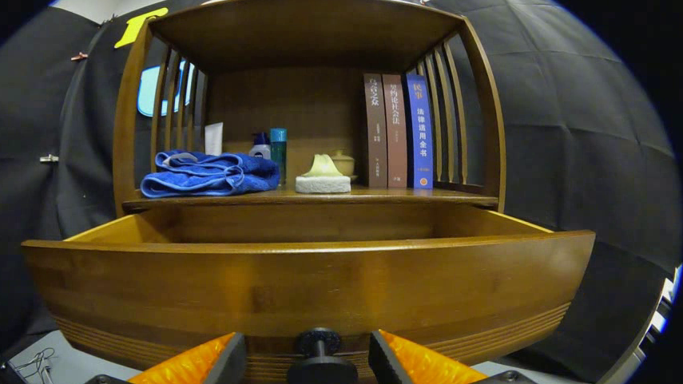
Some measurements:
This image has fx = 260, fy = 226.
Who is nearer to the camera, the folded blue towel at (209, 174) or the white tube at (213, 139)?
Answer: Going with the folded blue towel.
In the actual world, the white dish at (323, 183) is how far from the spot at pixel (385, 298)?
Answer: Around 0.222m.
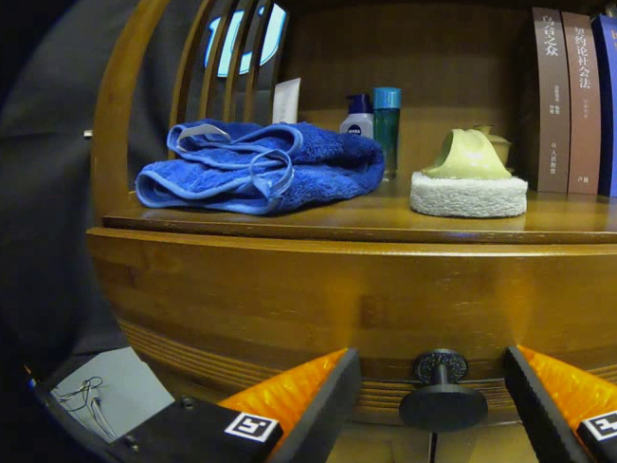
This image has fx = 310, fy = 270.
Who is nearer to the camera, the drawer at (427, 303) or the towel at (259, 165)?
Answer: Going with the drawer.
In the actual world, the towel at (259, 165) is how far from the drawer at (427, 303)?
Answer: Around 0.145m.
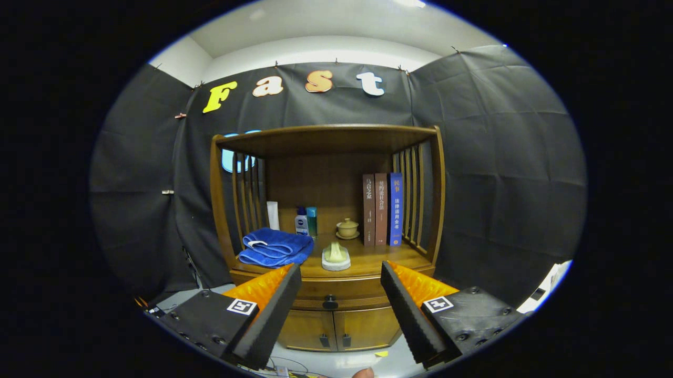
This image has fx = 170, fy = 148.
Who is nearer to the camera, the countertop at (376, 257) or the spot at pixel (397, 93)?
Answer: Going with the countertop at (376, 257).
In the actual world, the towel at (275, 247) is how far from the countertop at (376, 257)?
Answer: Around 0.288m.
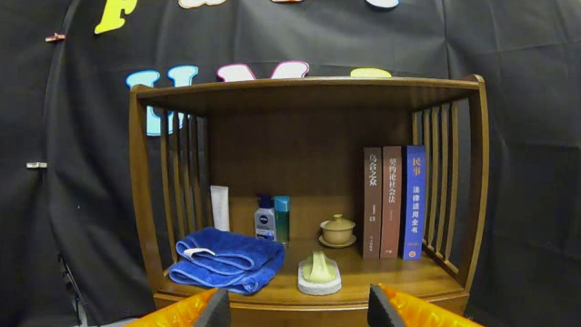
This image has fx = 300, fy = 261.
Who is nearer to the camera, the tan lidded ceramic cup at (337, 229) or the countertop at (375, 277)?
Answer: Going with the countertop.
In the actual world, the scrub brush at (318, 274) is how far from the countertop at (375, 277)?
Answer: Around 0.124m.
